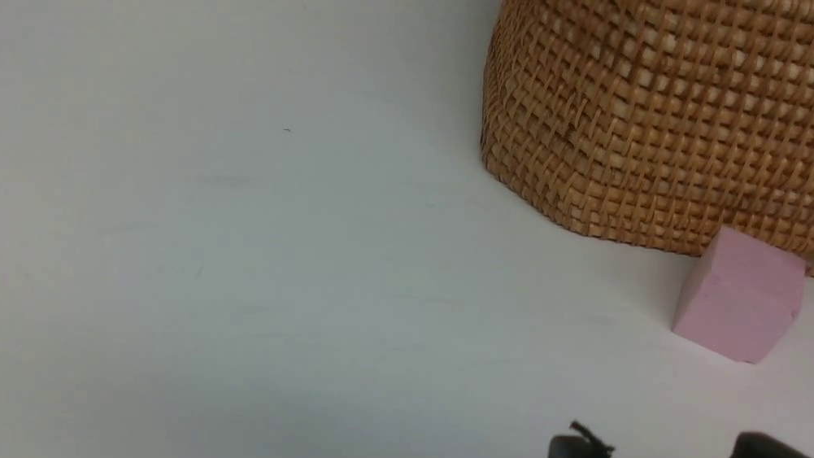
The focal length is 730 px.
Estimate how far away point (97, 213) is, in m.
0.291
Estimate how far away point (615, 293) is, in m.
0.310
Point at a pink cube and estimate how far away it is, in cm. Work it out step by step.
Position in the image: (738, 294)
Edges: (716, 353), (766, 243)
Apparent size = sqrt((766 - 716)**2 + (353 - 243)**2) = 121 px
True size ~ 4.7 cm
Depth = focal length * true size / apparent size = 730 * 4.7 / 121 = 28.4 cm
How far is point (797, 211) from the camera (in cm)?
31.2
